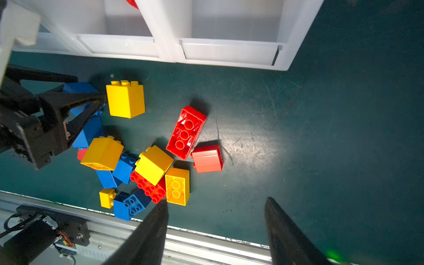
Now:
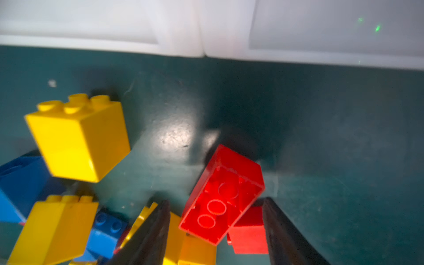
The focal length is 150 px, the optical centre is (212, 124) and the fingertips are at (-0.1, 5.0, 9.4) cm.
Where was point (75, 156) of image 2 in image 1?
[123, 105]
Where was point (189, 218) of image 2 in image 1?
[171, 142]
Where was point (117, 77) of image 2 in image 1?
[142, 73]
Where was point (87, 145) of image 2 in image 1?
[129, 99]
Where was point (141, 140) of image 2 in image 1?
[151, 106]
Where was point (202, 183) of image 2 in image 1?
[177, 124]
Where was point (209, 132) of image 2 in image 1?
[183, 101]
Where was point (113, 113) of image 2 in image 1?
[139, 89]
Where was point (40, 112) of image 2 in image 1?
[111, 84]
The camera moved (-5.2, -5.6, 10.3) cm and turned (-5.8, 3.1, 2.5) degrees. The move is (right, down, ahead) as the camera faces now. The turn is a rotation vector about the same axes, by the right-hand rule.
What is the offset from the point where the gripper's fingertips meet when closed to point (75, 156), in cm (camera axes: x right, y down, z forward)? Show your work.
In image 1: (123, 105)
Lens distortion: small
Corrected for the turn = (123, 105) rotated by (5.8, -3.1, -2.5) degrees = (109, 93)
Disparity in y = 93 − 156 = -63 px
Pixels from centre = 93 − 124 = -31 px
Depth = (focal length × move down − pixels from centre × move ahead) ÷ disparity = (150 × (-5.6) − (-31) × 10.3) ÷ (-63) = (-840 − (-319.3)) ÷ (-63) = -520.7 ÷ (-63) = 8.3 cm
Right of the camera = (x − centre x) × depth ÷ focal length = (75 − 212) × 8.3 ÷ 150 = -7.6 cm
Down from the camera = (y − centre y) × depth ÷ focal length = (156 − 124) × 8.3 ÷ 150 = 1.8 cm
From the fingertips = (right, down, depth) − fingertips = (-7.6, 1.8, 8.3) − (-0.1, 5.0, 9.4) = (-7.5, -3.2, -1.1) cm
Between the fingers? no
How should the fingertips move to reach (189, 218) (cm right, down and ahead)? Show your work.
In image 1: (171, 142)
Lens distortion: small
Corrected for the turn = (171, 142) rotated by (5.8, -3.1, -2.5) degrees = (163, 129)
Disparity in y = 129 − 218 = -89 px
Pixels from centre = 129 − 124 = 5 px
Depth = (focal length × move down − pixels from centre × move ahead) ÷ disparity = (150 × (-5.6) − 5 × 10.3) ÷ (-89) = (-840 − 51.5) ÷ (-89) = -891.5 ÷ (-89) = 10.0 cm
Right of the camera ≈ -1.5 cm
Down from the camera ≈ 5.9 cm
From the fingertips = (right, down, depth) − fingertips = (-1.5, 5.9, 10.0) − (-0.1, 5.0, 9.4) = (-1.4, 0.9, 0.6) cm
Between the fingers? maybe
